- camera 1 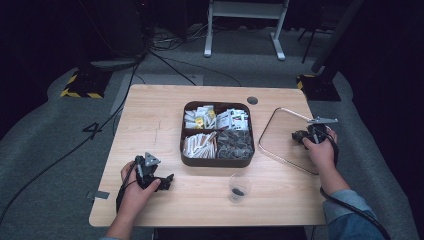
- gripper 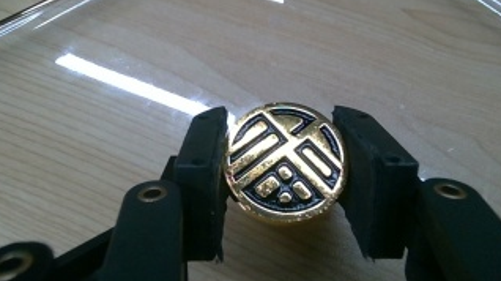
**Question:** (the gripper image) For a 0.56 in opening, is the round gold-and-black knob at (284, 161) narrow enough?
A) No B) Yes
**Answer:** A

